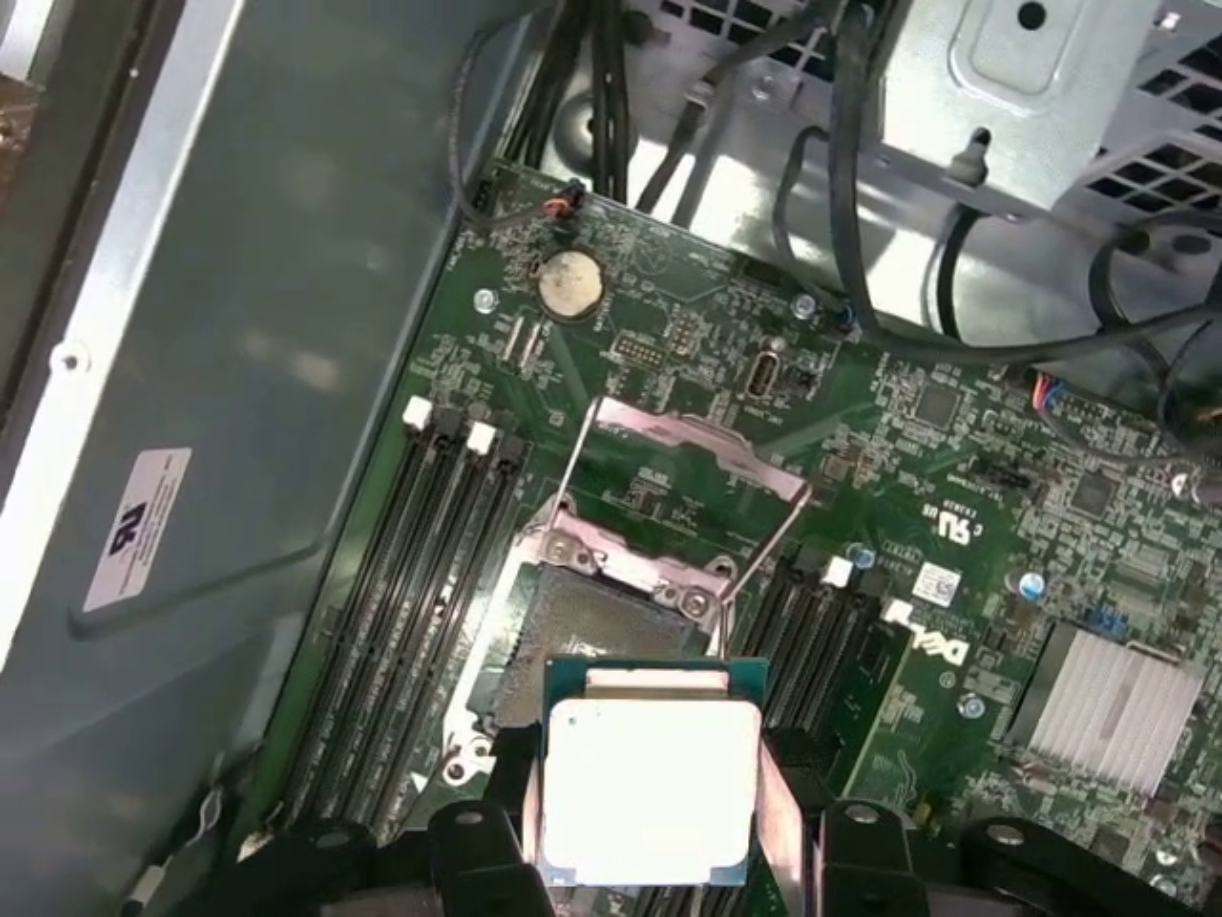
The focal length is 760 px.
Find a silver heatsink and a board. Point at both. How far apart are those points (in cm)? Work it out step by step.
Silver heatsink: at (1104, 711), depth ≈ 23.8 cm
Board: at (936, 469), depth ≈ 24.4 cm
Offset across the image ≈ 9.3 cm
Depth offset = 24.4 - 23.8 = 0.6 cm
Distance = √(offset across the image² + depth offset²) = √(9.3² + 0.6²) = 9.3 cm
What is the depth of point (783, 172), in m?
0.25
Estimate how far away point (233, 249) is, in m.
0.12
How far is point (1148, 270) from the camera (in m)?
0.26
